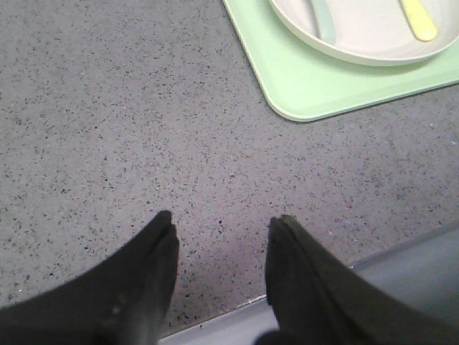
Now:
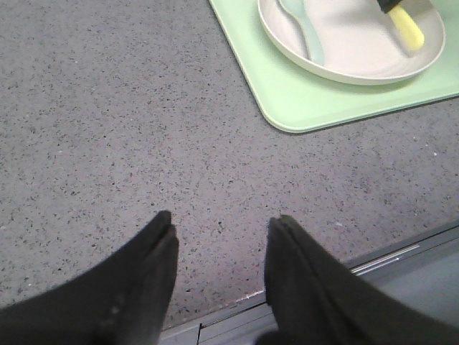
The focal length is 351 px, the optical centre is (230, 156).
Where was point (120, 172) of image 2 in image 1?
[113, 167]
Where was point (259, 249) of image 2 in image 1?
[262, 250]
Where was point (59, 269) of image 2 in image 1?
[51, 273]
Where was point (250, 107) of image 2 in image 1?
[253, 92]
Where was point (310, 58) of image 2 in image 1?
[320, 36]
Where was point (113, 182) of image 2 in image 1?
[106, 179]
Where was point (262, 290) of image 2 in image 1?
[265, 294]
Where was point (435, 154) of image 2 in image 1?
[454, 143]
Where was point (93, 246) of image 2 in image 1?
[86, 248]
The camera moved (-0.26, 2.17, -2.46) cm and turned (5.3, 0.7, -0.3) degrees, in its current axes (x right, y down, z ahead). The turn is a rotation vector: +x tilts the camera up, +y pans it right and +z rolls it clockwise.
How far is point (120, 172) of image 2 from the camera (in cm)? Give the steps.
In image 1: (113, 167)
Lens distortion: small
Corrected for the turn = (113, 167) rotated by (-5.3, -0.7, 0.3) degrees = (107, 199)
Shift in y = 199 − 172 = 27 px
Pixels from centre = 199 − 156 = 43 px
Depth = (focal length × move down − pixels from centre × move ahead) ÷ shift = (351 × 2.17 − 43 × (-2.46)) ÷ 27 = (761.67 − (-105.78)) ÷ 27 = 867.45 ÷ 27 = 32.1 cm
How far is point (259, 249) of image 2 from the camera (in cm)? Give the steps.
In image 1: (262, 250)
Lens distortion: small
Corrected for the turn = (262, 250) rotated by (-5.3, -0.7, 0.3) degrees = (258, 286)
Shift in y = 286 − 249 = 37 px
Pixels from centre = 286 − 156 = 130 px
Depth = (focal length × move down − pixels from centre × move ahead) ÷ shift = (351 × 2.17 − 130 × (-2.46)) ÷ 37 = (761.67 − (-319.8)) ÷ 37 = 1081.47 ÷ 37 = 29.2 cm
